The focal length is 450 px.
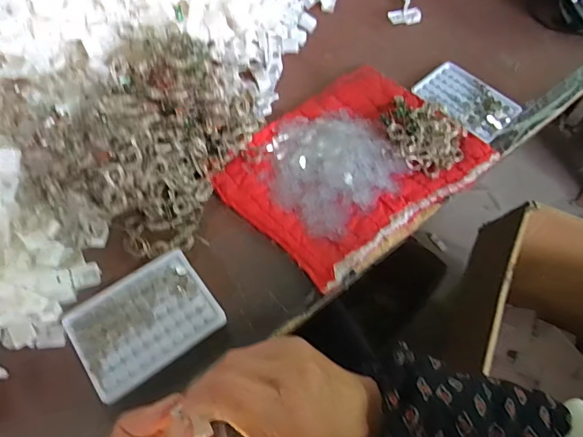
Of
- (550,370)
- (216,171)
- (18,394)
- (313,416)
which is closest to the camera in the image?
(313,416)

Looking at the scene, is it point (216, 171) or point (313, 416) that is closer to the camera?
point (313, 416)

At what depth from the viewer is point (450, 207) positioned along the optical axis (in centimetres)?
145.3

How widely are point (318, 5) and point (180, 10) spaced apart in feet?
0.84

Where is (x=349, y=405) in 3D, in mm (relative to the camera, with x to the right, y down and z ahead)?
(38, 120, 302)

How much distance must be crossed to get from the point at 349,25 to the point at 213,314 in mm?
520

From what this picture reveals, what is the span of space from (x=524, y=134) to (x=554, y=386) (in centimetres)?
67.6

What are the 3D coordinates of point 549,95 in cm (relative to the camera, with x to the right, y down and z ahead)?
(38.9, -18.7, 67.2)

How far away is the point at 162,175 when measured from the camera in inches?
20.08

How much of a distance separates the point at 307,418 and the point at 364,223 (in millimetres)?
287

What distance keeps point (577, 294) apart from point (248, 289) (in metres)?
0.89

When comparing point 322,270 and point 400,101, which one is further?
point 400,101

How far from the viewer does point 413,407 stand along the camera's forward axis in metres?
0.31

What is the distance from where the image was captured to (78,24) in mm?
551

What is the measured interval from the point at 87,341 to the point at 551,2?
85.8 centimetres

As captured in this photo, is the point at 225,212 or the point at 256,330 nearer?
the point at 256,330

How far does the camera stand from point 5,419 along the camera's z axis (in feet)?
1.35

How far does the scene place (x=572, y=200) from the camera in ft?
4.81

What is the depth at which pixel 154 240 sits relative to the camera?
504 mm

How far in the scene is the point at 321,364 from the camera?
298 mm

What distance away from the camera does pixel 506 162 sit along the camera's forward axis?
1.46 m

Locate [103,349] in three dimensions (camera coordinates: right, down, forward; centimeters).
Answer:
(-17.7, 12.2, 43.2)

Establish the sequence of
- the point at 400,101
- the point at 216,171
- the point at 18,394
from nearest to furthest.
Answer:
the point at 18,394 → the point at 216,171 → the point at 400,101
